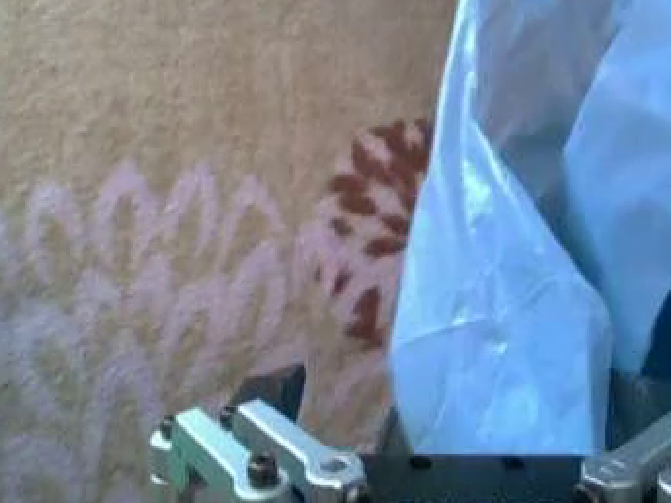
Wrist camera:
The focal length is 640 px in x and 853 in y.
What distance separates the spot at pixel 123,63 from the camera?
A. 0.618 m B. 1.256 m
A
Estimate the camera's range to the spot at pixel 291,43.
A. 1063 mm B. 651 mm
B
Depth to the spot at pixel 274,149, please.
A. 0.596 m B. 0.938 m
A
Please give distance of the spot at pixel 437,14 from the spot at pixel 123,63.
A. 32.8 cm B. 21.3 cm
A
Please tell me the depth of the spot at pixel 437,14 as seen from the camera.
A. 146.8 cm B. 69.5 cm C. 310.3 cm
B
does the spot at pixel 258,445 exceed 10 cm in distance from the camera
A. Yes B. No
A
